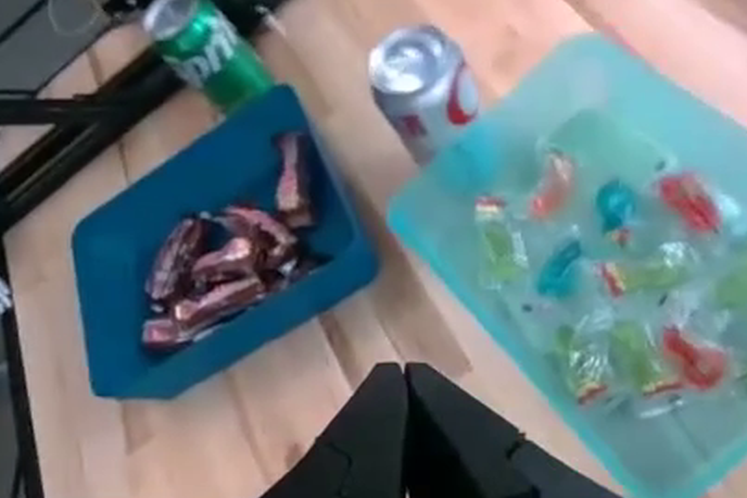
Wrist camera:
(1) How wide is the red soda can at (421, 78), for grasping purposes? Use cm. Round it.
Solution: About 6cm
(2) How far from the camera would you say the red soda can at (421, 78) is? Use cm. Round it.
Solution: About 38cm
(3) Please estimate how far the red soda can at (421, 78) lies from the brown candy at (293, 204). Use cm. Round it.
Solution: About 18cm
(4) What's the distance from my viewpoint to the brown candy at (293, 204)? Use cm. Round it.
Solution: About 51cm
